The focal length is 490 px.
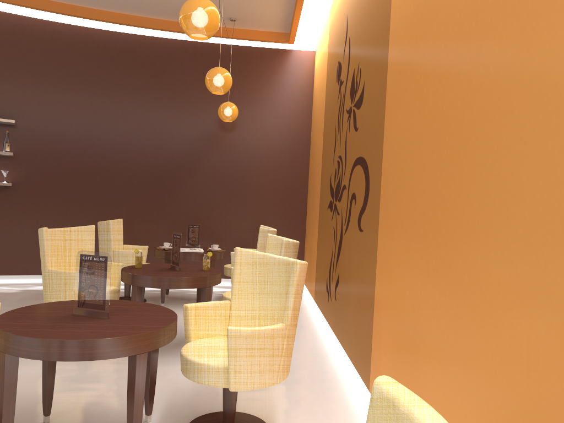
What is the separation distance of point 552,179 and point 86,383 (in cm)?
319

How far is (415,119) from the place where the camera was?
8.49 feet

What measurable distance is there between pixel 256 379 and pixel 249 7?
5.61 m

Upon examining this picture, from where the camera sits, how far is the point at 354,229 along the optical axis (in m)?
3.99

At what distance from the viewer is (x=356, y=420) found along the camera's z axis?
3.02m

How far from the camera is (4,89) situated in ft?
22.5

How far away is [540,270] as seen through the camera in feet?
4.54

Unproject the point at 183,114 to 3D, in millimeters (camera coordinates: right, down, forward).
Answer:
(-1535, -1518, 7626)

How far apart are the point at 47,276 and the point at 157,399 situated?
1.59 m

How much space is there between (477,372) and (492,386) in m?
0.11

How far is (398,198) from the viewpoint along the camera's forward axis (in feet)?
9.22

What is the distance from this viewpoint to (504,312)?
1.57 m

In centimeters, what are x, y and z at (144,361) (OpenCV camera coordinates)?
(-64, 69, 226)

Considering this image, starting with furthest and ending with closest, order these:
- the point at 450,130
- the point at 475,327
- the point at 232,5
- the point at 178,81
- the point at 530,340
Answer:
the point at 178,81 → the point at 232,5 → the point at 450,130 → the point at 475,327 → the point at 530,340

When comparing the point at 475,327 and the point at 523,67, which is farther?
the point at 475,327

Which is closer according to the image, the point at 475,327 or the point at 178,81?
the point at 475,327

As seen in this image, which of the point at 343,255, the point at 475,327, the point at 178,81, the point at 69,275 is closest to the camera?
the point at 475,327

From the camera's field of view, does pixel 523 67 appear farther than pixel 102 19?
No

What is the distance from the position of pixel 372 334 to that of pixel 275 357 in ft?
3.12

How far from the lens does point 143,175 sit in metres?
7.53

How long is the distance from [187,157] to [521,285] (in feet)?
21.8

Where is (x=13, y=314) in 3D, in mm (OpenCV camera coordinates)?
(-1358, 520, 2471)

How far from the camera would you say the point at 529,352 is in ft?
4.65
